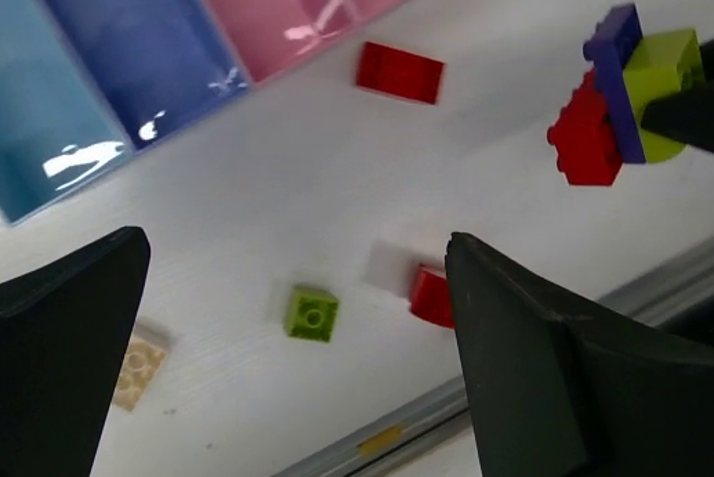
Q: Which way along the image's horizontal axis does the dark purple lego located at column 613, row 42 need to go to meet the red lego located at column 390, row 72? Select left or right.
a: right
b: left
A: b: left
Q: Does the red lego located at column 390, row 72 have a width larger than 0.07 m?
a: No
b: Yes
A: a: No
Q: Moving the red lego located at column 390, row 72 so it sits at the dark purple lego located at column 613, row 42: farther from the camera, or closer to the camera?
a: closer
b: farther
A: a: closer
